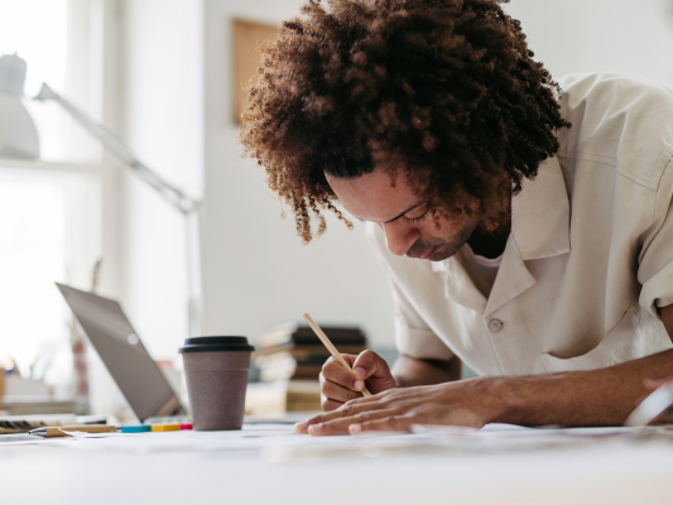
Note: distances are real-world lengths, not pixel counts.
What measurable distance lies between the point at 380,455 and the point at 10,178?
3.03 metres

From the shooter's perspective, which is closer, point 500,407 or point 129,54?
point 500,407

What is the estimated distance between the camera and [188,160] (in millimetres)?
2875

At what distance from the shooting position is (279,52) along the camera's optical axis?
44.6 inches

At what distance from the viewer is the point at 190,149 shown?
2867 mm

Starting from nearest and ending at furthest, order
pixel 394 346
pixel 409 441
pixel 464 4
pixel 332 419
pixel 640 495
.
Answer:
pixel 640 495, pixel 409 441, pixel 332 419, pixel 464 4, pixel 394 346

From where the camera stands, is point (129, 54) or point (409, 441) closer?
point (409, 441)

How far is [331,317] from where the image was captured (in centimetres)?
294

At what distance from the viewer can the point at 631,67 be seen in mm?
2519

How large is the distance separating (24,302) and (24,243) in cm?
26

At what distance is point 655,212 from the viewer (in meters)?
0.93

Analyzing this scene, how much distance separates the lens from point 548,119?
1086 mm

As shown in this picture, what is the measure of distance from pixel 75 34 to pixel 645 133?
2.95 metres

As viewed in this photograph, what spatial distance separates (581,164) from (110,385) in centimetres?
245

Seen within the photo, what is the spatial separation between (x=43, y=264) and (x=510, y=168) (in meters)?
2.57

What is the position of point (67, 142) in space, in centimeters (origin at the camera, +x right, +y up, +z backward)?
(-123, 51, -324)

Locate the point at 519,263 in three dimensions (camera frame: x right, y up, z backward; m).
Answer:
(0.29, -0.02, -1.13)

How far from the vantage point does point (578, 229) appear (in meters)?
1.07

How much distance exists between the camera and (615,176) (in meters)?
1.01

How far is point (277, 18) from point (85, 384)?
1.73 metres

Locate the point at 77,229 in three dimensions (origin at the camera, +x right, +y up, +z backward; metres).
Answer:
(-1.18, 0.11, -3.23)

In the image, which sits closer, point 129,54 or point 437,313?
point 437,313

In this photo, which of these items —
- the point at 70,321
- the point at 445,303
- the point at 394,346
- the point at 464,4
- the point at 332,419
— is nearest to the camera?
the point at 332,419
